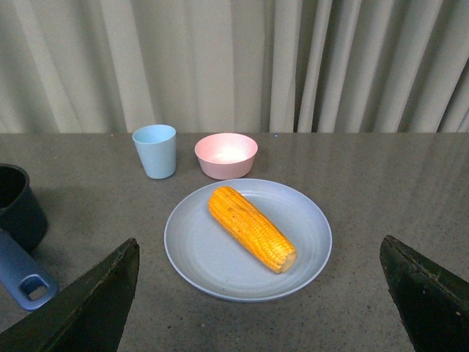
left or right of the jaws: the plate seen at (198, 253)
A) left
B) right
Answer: A)
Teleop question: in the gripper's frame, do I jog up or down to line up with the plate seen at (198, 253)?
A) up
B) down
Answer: B)
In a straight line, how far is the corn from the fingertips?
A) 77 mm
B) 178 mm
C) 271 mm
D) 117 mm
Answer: C)
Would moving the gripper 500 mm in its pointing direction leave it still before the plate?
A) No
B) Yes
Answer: A)
